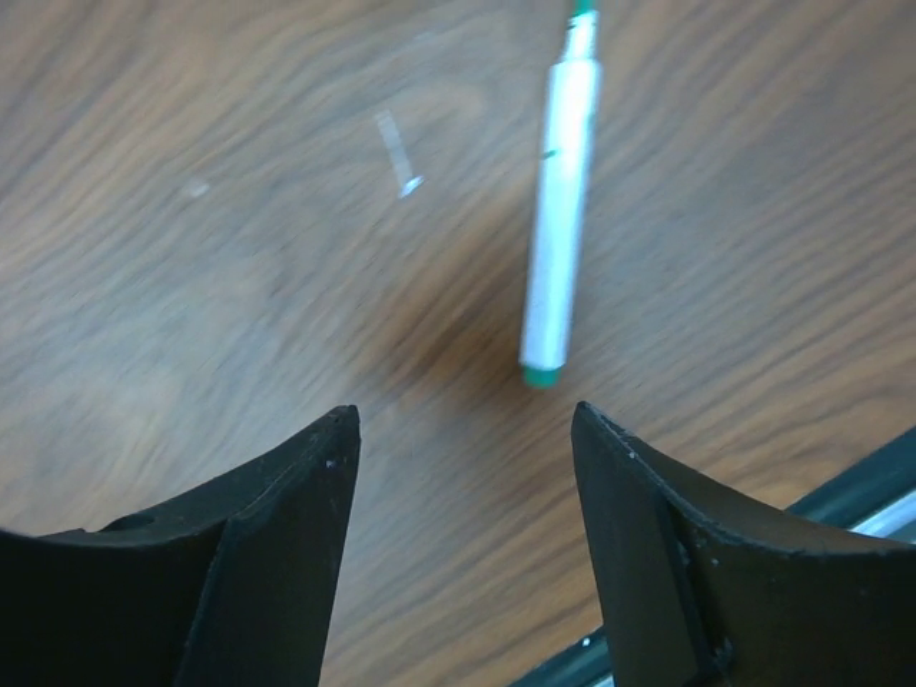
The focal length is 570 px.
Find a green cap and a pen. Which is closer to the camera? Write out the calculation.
Green cap: at (536, 378), depth ≈ 17.8 cm
Pen: at (574, 82), depth ≈ 15.6 cm
Comparison: 15.6 < 17.8
Closer to the camera: pen
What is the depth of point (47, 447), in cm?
18.8
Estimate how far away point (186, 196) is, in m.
0.168
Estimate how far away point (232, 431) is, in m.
0.187
